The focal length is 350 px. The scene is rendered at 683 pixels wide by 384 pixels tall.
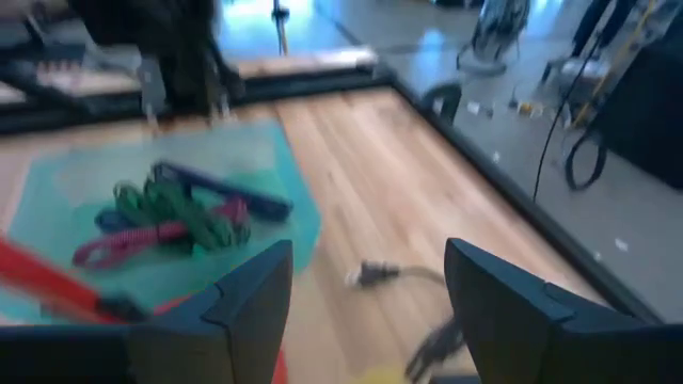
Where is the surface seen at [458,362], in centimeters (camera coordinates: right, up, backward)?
(10.2, -14.2, -29.1)

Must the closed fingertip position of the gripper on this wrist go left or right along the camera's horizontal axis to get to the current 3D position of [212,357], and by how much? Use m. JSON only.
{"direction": "left", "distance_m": 0.029}

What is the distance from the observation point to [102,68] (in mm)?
621

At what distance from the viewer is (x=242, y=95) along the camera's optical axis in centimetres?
56.1

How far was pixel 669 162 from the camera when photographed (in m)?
1.878

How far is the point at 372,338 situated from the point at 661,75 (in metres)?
2.346

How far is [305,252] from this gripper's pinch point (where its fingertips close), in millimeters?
231

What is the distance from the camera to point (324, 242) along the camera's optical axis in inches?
14.92

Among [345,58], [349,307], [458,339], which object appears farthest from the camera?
[345,58]

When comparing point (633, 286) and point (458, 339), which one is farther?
point (633, 286)

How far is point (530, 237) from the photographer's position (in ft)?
1.340

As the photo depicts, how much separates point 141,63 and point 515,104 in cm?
246.7

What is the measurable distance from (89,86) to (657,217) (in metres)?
2.337

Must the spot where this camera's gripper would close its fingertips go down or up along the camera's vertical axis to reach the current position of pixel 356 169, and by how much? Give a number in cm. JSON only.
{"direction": "up", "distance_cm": 5.3}

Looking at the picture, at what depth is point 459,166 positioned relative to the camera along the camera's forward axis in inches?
19.59

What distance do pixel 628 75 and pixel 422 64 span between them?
133.7 cm

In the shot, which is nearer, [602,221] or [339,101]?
[339,101]

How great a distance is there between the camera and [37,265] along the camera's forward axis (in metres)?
0.111

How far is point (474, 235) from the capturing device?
0.404m

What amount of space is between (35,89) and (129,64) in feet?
0.704

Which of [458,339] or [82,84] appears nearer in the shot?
[458,339]

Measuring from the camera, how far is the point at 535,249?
15.62 inches

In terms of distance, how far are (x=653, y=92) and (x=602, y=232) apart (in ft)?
2.902

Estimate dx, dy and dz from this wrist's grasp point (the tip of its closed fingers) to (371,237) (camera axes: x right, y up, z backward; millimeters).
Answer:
(27, -30, -281)

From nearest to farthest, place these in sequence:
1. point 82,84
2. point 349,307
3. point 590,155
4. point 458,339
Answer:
point 458,339, point 349,307, point 82,84, point 590,155

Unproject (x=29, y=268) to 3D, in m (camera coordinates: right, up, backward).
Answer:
(-0.097, -0.023, -0.108)

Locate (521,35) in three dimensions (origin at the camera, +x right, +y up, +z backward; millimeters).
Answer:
(1874, 1626, -3511)
